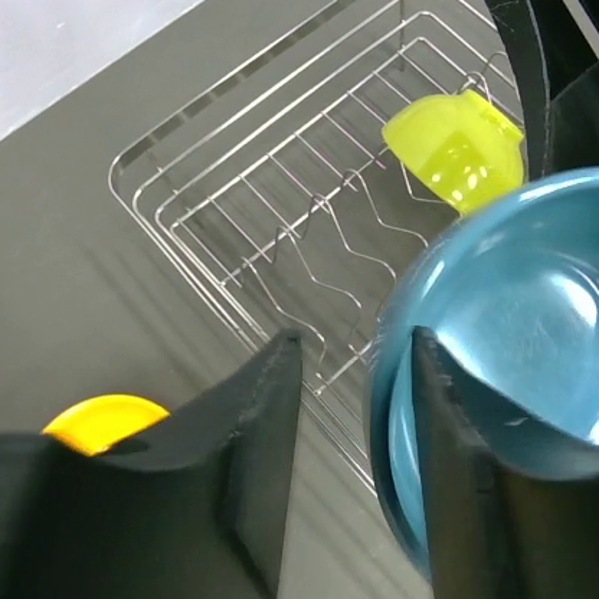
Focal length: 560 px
Q1. In the approach direction, what's the distance between the fingertips and the blue bowl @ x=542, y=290?
[A] 2 centimetres
[B] 3 centimetres
[C] 5 centimetres
[D] 7 centimetres
A1. A

Q2. How far across, left or right, is the blue bowl from the jaws?
[A] right 5 centimetres
[B] left 5 centimetres
A2. A

